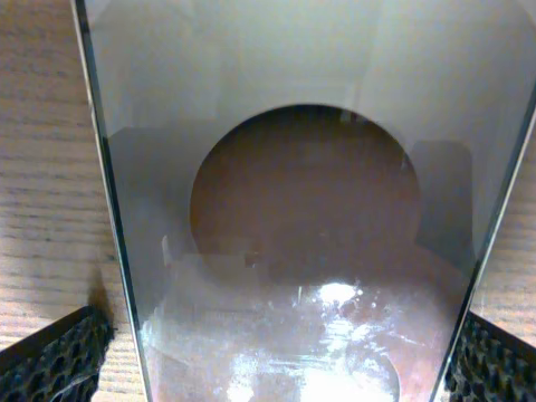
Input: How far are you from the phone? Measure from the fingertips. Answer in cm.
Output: 5.5 centimeters.
